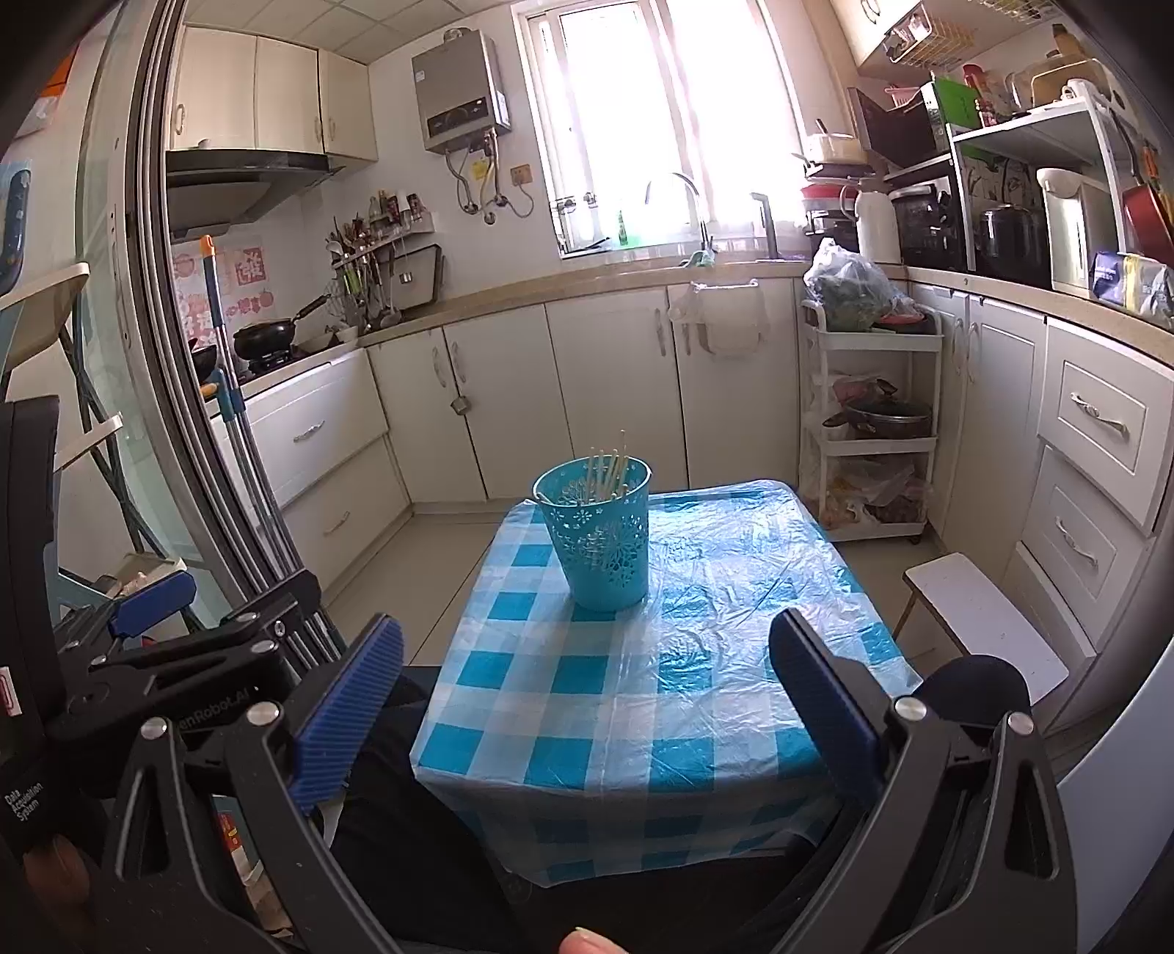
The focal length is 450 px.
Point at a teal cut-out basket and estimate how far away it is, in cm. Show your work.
Pixel: (601, 541)
Endpoints: (549, 534), (647, 534)
Apparent size = 647 − 549 = 98 px
Physical size ≈ 11.0 cm
Depth = focal length × physical size ÷ apparent size = 450 × 11.0 ÷ 98 = 50.5 cm
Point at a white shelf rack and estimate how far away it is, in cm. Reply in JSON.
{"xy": [821, 343], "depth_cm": 93.3}
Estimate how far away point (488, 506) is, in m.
1.707
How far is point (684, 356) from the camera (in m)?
1.263
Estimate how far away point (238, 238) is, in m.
1.286
